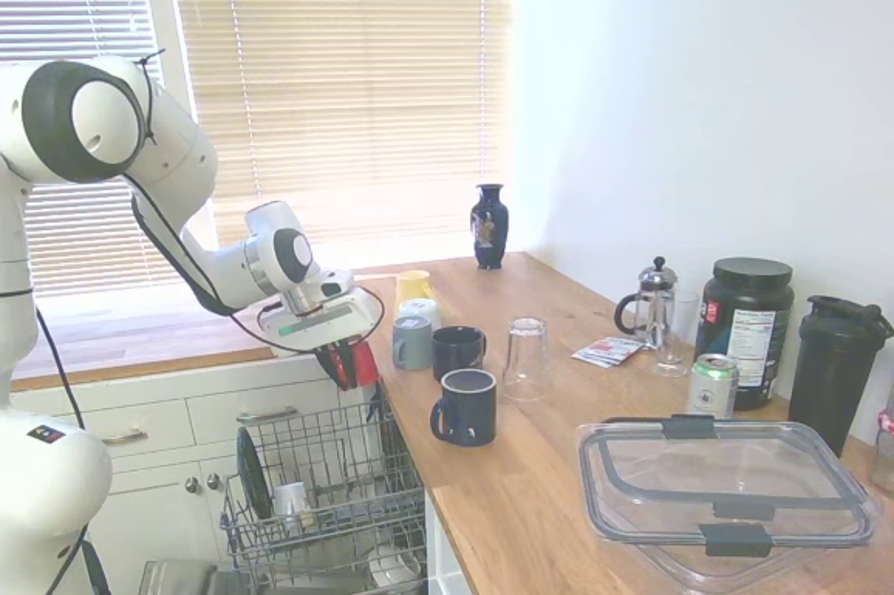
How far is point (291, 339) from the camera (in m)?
1.07
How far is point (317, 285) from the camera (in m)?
1.00
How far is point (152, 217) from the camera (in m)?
0.76
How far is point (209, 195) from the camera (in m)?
0.75
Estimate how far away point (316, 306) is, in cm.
102.8
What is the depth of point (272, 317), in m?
1.06
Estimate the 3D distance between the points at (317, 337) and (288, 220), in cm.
20.8
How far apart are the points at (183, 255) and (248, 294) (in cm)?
11.3
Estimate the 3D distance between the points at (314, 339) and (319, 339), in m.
0.008
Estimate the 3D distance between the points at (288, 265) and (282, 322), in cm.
18.3
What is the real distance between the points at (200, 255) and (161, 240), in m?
0.08
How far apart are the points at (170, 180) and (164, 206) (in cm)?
4.9
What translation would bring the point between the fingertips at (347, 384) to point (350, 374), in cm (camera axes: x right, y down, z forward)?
0.7, -1.7, -1.4
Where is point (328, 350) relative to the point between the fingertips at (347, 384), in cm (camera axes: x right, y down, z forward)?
-3.1, -6.2, -2.5
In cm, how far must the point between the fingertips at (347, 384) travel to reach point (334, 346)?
8.1
